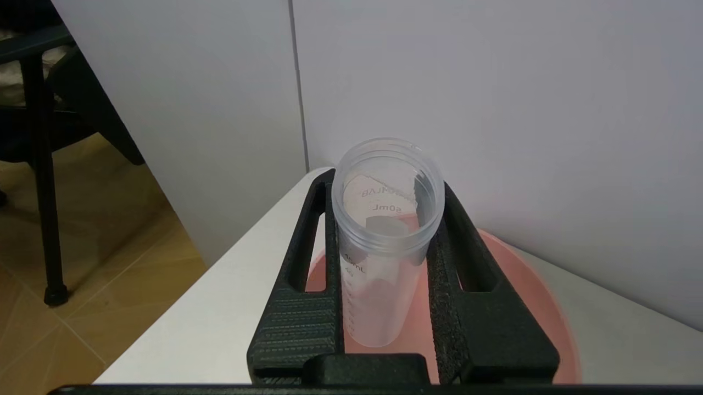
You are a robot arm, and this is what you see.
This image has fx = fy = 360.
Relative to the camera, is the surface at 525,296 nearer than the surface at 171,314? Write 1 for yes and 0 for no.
1
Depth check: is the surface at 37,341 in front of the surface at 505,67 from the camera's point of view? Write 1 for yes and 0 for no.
0
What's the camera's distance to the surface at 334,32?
0.271 metres.
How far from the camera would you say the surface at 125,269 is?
1.176 metres.
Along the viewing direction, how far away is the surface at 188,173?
0.615 metres.
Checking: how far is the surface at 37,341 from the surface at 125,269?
0.283 metres.
